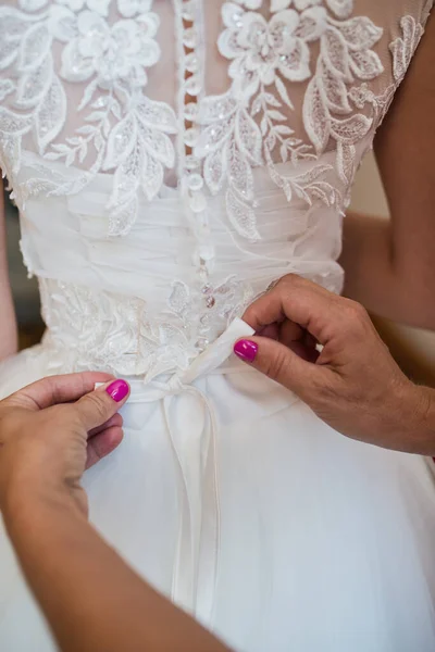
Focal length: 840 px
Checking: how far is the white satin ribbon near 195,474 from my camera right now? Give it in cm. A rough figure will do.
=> About 74 centimeters
